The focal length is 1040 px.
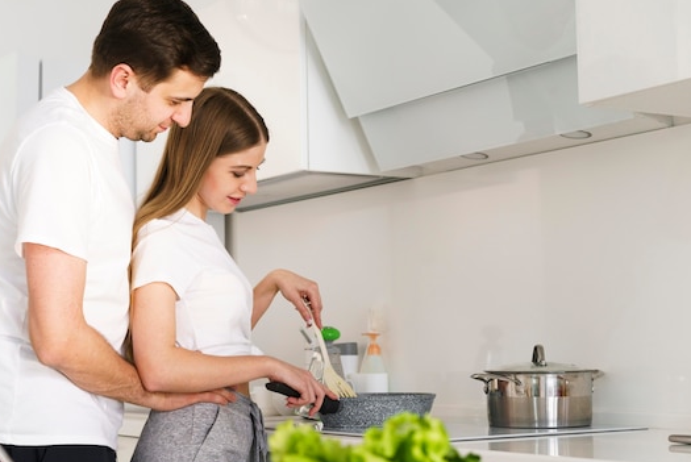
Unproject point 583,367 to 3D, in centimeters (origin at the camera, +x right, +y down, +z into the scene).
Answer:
(51, 29, 221)

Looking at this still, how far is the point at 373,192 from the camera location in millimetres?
2759

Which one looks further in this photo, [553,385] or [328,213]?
[328,213]

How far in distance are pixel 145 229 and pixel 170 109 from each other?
0.74 feet

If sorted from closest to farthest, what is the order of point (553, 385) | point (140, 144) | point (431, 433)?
point (431, 433) → point (553, 385) → point (140, 144)

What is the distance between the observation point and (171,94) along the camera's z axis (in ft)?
5.23

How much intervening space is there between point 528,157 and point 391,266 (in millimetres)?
513

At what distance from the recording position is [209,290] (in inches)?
70.2

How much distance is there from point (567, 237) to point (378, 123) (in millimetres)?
536

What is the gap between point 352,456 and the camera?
0.54 meters

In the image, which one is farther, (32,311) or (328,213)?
(328,213)

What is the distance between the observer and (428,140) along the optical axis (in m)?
2.38

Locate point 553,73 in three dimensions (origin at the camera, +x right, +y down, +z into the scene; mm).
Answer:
(411, -312, 2063)

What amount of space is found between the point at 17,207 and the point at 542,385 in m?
1.07

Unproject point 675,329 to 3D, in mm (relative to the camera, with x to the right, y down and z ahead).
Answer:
(651, 195, 2055)

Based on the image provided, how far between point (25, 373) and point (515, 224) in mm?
1241

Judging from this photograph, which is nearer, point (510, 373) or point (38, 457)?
point (38, 457)

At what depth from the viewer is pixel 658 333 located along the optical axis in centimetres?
208

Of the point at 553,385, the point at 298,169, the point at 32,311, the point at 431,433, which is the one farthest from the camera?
the point at 298,169

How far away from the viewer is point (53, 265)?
1399 mm

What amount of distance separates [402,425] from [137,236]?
1.23m

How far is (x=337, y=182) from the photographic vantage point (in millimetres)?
2746

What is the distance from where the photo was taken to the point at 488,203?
2.45 metres
